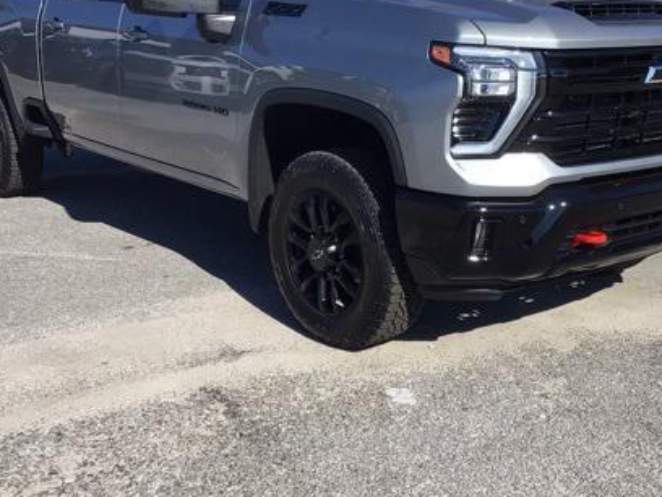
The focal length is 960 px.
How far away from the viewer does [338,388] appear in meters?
3.97

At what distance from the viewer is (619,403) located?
3793 millimetres

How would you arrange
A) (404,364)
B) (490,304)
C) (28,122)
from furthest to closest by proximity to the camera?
(28,122)
(490,304)
(404,364)

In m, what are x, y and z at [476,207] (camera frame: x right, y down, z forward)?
(0.55, -0.16, 3.60)

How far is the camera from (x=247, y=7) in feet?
14.8

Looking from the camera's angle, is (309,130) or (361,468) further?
(309,130)

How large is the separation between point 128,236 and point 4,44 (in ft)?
5.49

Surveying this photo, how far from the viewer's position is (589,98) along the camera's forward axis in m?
3.76

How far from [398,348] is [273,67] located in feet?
4.57

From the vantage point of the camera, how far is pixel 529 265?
3.69 metres

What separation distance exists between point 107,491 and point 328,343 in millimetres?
1411

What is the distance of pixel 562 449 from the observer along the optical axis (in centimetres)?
343

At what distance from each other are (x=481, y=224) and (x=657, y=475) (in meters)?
1.09

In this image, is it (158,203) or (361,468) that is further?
(158,203)

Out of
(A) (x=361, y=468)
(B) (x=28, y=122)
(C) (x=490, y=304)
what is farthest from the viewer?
(B) (x=28, y=122)

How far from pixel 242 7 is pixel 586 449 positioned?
255 cm

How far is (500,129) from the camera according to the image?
141 inches

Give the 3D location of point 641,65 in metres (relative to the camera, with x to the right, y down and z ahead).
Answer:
(1.28, -0.75, 3.88)

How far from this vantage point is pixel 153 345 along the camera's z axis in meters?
4.48

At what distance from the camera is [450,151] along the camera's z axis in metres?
3.60

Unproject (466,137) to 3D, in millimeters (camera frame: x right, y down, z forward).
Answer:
(513, -421, 3602)

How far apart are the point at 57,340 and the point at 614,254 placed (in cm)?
254
